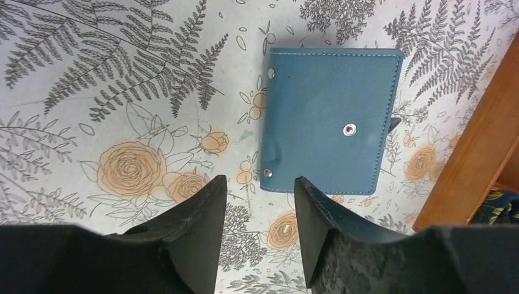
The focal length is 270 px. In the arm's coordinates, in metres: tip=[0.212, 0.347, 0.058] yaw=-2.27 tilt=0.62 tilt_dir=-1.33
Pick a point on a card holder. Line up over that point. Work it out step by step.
Card holder: pixel (330, 123)
Going straight down, the gripper lands at: (233, 150)
Gap right in the picture ≈ 0.061 m
Gap up in the picture ≈ 0.021 m
Picture right, in the arm's axes = (cos(yaw), sin(yaw)) = (cos(-2.27), sin(-2.27)) = (-0.644, -0.765)
Picture up, in the arm's axes = (-sin(yaw), cos(yaw)) = (0.765, -0.644)
Move = gap right × picture right + gap up × picture up = 0.061 × (-0.644, -0.765) + 0.021 × (0.765, -0.644) = (-0.023, -0.060) m
Goal = tip + move = (0.212, 0.347) + (-0.023, -0.060) = (0.189, 0.287) m
Distance to move = √((-0.023)² + (-0.060)²) = 0.064 m
Lined up before moving (within 0.02 m)? 0.064 ≥ 0.02, so no
